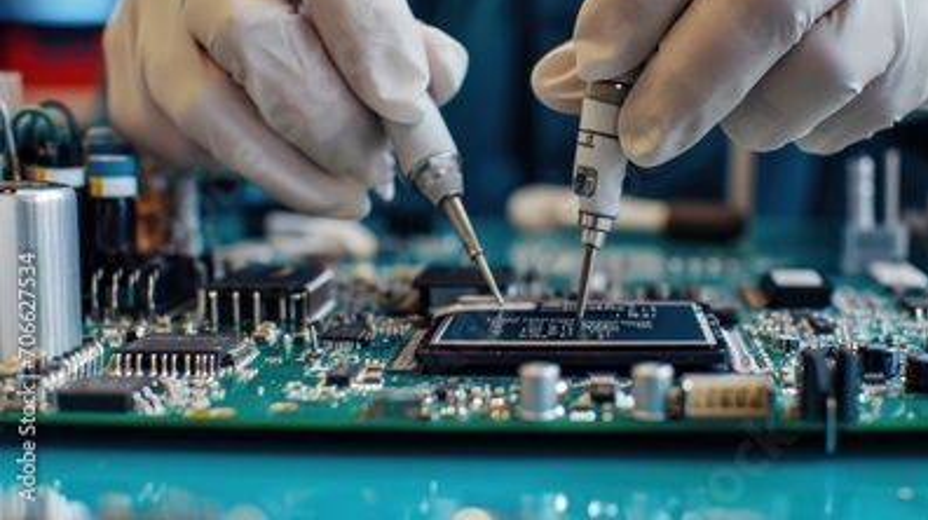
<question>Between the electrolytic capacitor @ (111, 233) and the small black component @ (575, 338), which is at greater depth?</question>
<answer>electrolytic capacitor</answer>
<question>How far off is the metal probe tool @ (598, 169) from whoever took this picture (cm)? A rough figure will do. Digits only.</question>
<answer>48</answer>
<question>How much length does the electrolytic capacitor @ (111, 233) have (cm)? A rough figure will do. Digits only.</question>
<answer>5</answer>
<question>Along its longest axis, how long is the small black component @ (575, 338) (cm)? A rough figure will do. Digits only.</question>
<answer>8</answer>
